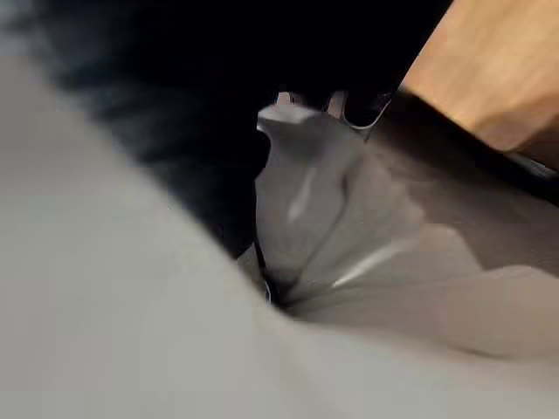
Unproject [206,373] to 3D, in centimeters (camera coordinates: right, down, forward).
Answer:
(-1.2, 2.8, 4.8)

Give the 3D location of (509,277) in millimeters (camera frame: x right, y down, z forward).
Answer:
(83, 20, 91)

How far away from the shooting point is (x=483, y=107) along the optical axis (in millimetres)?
156

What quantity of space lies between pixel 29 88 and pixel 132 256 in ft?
0.11

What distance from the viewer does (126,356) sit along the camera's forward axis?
0.149 ft

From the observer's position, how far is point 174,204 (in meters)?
0.06

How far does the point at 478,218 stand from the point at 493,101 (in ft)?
0.25

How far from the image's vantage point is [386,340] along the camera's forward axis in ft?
0.22

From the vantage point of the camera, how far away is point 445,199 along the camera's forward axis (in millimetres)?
143

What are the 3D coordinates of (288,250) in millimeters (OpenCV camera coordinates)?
(5, 10, 87)

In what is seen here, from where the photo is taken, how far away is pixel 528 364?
64 mm

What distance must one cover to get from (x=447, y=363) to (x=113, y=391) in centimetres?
7.0

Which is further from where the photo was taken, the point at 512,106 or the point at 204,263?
the point at 512,106

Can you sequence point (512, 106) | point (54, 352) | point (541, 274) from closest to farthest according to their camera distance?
point (54, 352)
point (541, 274)
point (512, 106)

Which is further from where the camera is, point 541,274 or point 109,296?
point 541,274

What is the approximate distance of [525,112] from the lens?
0.469ft

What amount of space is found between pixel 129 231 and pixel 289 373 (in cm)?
4.3

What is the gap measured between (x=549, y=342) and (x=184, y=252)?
103 millimetres

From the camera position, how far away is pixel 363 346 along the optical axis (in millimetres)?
63

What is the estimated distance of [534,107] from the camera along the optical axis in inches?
5.53

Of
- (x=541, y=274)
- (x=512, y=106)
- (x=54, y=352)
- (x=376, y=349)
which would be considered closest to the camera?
(x=54, y=352)

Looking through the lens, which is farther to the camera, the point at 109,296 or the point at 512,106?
the point at 512,106
